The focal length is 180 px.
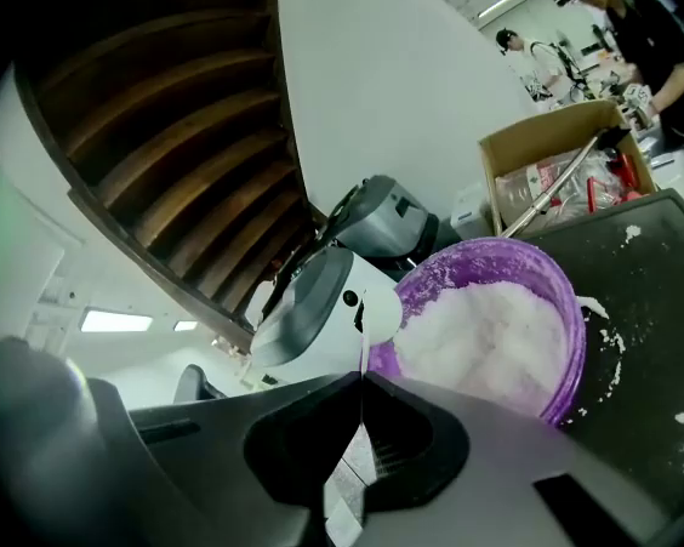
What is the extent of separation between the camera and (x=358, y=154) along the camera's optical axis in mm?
1200

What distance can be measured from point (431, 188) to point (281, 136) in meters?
1.129

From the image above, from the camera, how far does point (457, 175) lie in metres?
0.947

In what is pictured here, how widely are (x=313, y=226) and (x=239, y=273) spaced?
94.3 centimetres

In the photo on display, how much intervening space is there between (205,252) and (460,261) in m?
1.323

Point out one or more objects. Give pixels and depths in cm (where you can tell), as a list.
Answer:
- purple bowl (506, 326)
- white washing machine (325, 307): 51.1 cm

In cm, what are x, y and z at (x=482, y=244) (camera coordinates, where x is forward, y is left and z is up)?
(12.3, -11.2, 2.5)

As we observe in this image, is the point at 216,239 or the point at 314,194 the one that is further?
the point at 314,194

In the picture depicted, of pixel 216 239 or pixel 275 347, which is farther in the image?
pixel 216 239

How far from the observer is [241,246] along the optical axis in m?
1.320

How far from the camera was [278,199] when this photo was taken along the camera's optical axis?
1540 millimetres

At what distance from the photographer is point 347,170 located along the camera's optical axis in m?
1.348

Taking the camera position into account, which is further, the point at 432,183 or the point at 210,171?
the point at 432,183

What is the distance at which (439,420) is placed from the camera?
4.8cm

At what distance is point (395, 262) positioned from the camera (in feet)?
3.159

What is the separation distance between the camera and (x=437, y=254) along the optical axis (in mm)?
163

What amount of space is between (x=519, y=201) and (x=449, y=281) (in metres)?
0.653

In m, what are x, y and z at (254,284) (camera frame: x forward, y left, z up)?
(1.539, 0.767, -0.090)
